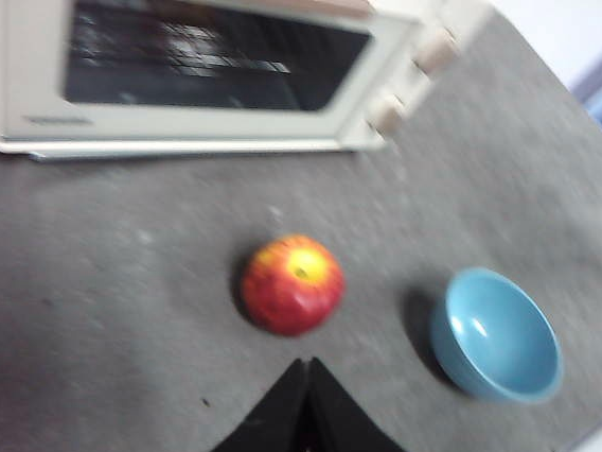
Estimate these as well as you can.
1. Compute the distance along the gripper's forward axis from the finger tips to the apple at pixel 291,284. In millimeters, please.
Roughly 215 mm.
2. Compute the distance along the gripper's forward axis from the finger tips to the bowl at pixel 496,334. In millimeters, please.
Roughly 312 mm.
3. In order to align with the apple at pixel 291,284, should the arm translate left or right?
From what I can see, left.
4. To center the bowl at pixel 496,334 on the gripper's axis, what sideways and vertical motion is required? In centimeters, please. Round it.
It's 18 cm right and 17 cm down.
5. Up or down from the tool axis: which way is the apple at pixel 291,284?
It's down.
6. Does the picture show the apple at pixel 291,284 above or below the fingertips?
The apple at pixel 291,284 appears above the fingertips in the picture.
